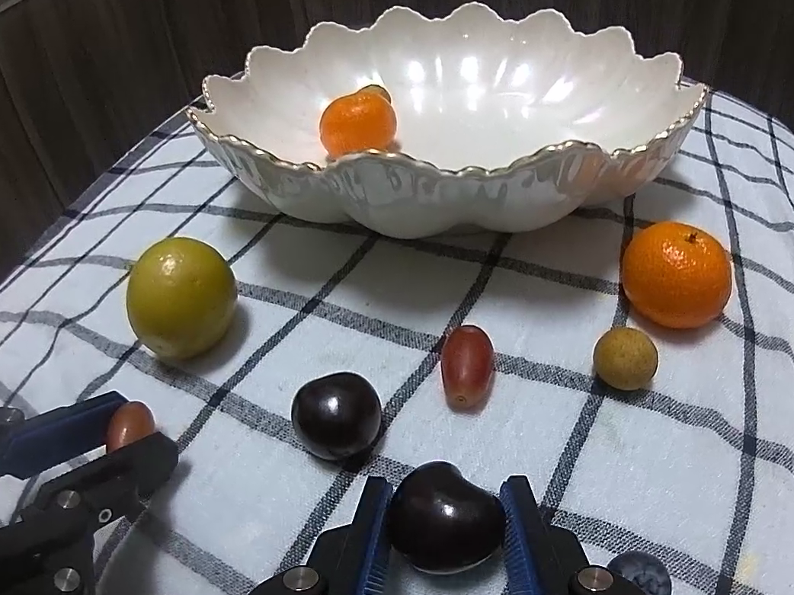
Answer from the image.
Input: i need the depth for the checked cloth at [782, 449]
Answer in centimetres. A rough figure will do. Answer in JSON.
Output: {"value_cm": 13}
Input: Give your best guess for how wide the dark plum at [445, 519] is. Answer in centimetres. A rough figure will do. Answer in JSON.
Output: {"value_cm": 3}
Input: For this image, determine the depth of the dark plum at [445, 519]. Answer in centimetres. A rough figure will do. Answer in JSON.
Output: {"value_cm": 11}
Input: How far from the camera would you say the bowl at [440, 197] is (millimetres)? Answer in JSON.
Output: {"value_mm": 154}
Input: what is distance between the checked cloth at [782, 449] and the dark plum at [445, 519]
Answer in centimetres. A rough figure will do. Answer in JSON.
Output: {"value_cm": 12}
